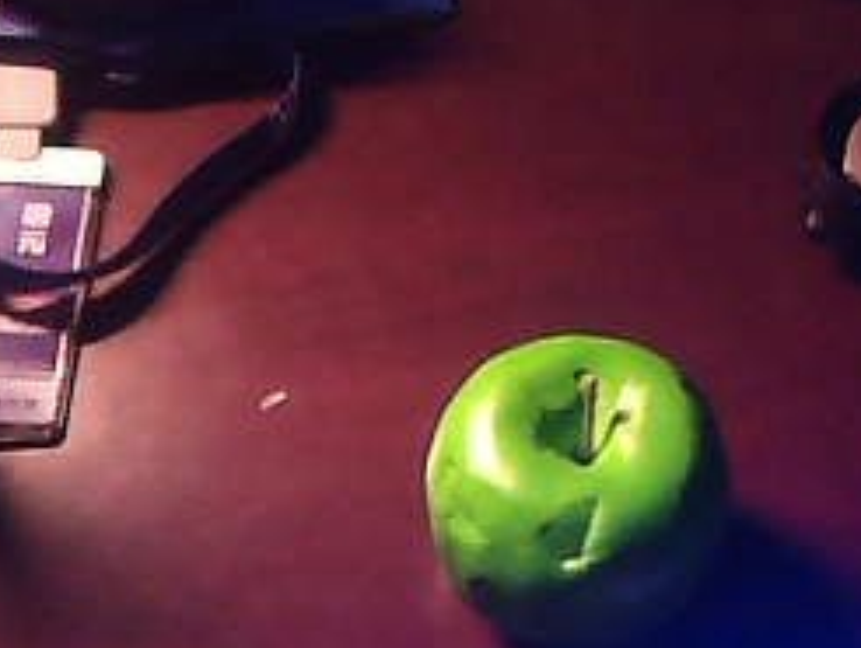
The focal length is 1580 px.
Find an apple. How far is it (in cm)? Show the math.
Location: (575, 467)
Endpoints: (575, 334), (575, 642)
Size in pixels = 642 - 334 = 308 px
True size ≈ 7.9 cm
Distance = focal length * true size / size in pixels = 1580 * 7.9 / 308 = 40.5 cm
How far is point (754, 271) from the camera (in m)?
0.515
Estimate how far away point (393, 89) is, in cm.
55.4
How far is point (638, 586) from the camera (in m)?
0.398
